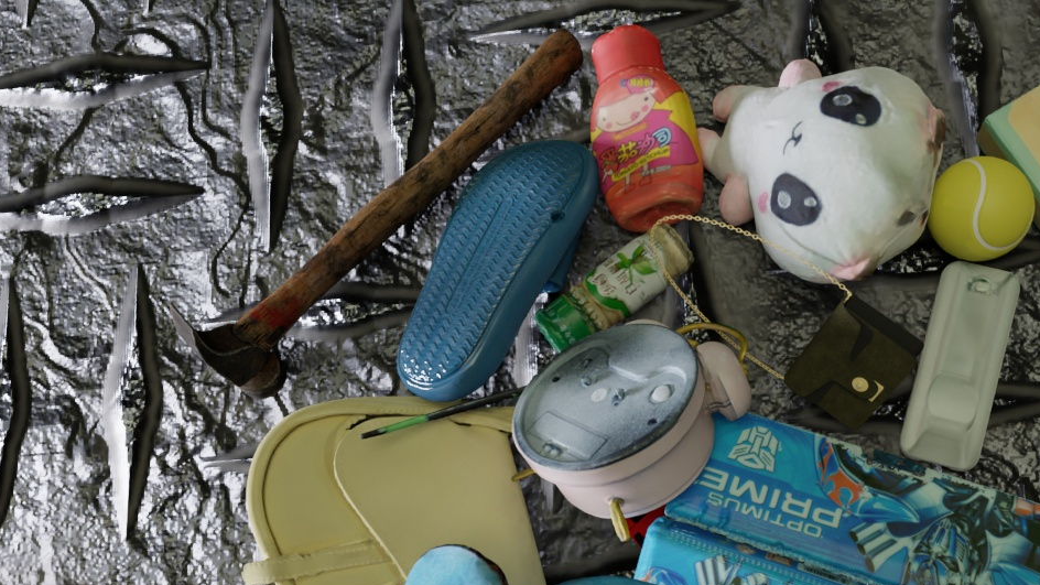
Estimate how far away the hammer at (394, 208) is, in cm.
67.2
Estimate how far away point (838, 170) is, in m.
0.599
